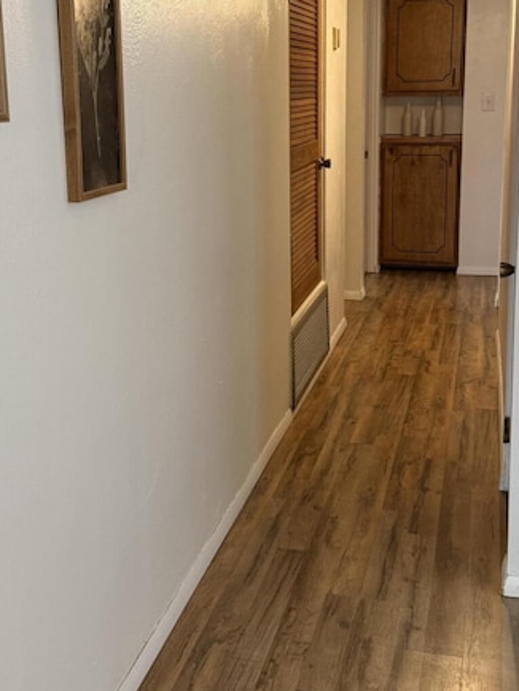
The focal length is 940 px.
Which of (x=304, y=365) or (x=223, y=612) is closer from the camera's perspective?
(x=223, y=612)

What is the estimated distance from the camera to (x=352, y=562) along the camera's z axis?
2.87 metres

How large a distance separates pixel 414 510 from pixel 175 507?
0.99 m

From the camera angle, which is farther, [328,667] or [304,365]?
[304,365]

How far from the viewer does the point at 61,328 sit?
5.86 ft

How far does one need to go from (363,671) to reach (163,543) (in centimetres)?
58

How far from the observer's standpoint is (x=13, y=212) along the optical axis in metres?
1.57

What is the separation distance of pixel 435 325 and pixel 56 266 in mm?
3972

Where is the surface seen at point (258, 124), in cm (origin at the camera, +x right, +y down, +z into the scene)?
(0, -77, 324)

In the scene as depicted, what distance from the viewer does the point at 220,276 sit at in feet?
9.41

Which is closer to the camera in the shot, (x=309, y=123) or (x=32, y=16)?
(x=32, y=16)

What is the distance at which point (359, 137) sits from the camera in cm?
595

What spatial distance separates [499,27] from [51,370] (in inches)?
216

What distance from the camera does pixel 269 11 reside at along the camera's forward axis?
10.9 feet

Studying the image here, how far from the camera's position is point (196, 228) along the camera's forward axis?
2.61 metres

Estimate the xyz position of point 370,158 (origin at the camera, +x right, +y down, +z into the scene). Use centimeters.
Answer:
(80, -136, 676)

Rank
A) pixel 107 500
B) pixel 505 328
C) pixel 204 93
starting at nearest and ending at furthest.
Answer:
pixel 107 500, pixel 204 93, pixel 505 328

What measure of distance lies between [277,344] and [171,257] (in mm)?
1367

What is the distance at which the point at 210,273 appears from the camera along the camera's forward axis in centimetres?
277

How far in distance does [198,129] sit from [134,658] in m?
1.37

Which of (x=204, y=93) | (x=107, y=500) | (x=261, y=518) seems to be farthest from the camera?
(x=261, y=518)

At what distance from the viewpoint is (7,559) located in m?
1.63

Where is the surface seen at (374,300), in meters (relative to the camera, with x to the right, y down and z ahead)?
(0.75, -0.30, 6.15)
